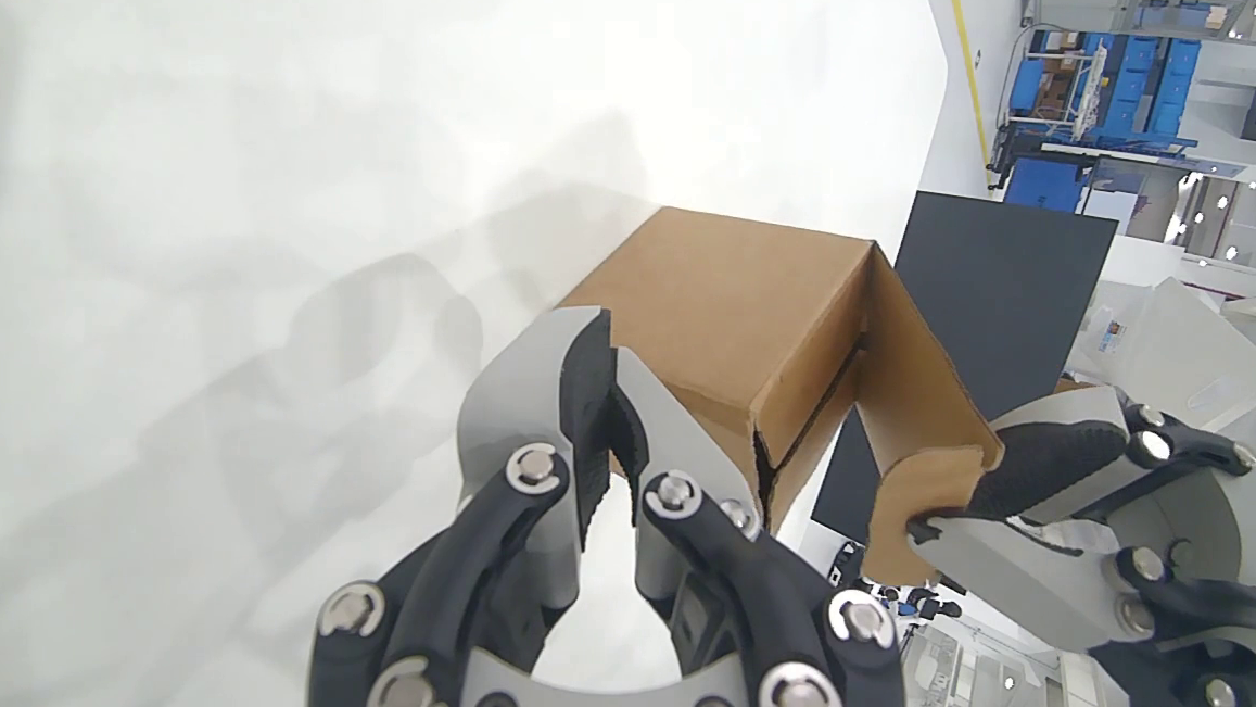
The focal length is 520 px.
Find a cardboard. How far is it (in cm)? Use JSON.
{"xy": [769, 328], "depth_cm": 14.9}
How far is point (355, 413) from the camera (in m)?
0.134
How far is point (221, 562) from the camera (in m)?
0.117
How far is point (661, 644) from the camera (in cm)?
36.5
